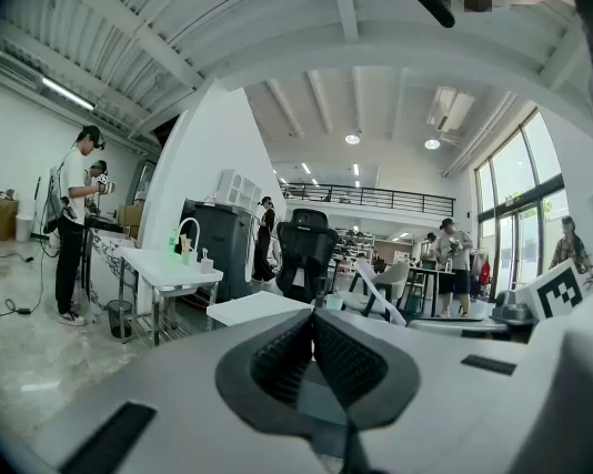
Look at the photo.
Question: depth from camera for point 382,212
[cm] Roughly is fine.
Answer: about 543 cm

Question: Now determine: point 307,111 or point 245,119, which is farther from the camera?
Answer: point 307,111

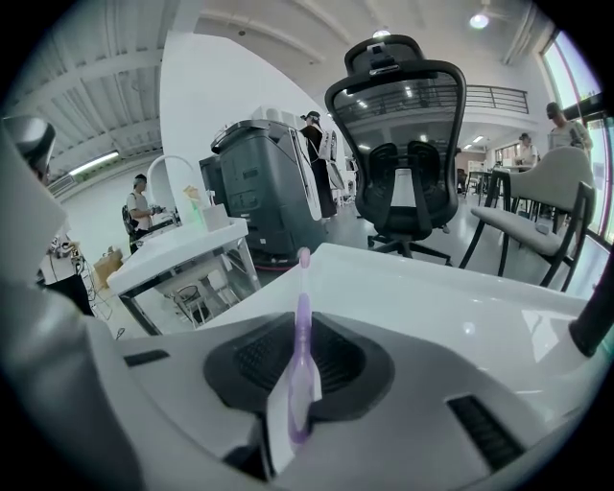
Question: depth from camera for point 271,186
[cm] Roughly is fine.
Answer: about 84 cm

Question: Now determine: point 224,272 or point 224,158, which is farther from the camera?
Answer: point 224,272

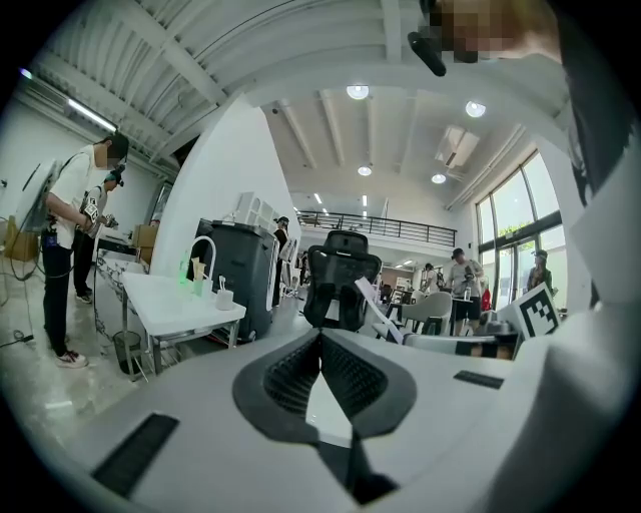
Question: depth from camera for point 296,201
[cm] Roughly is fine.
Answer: about 810 cm

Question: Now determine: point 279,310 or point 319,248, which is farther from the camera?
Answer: point 279,310

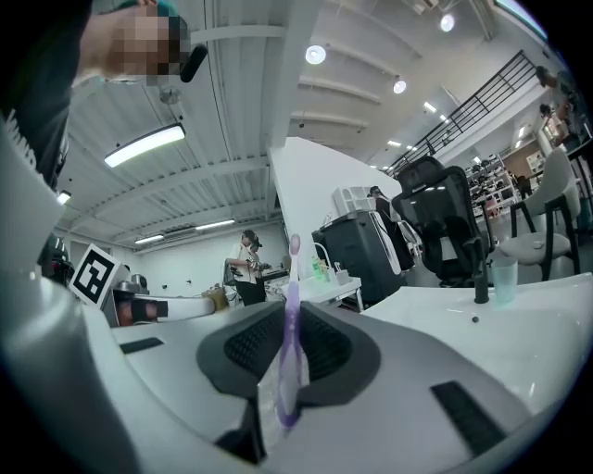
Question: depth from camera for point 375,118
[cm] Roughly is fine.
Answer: about 472 cm

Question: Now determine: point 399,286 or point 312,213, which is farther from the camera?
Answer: point 312,213

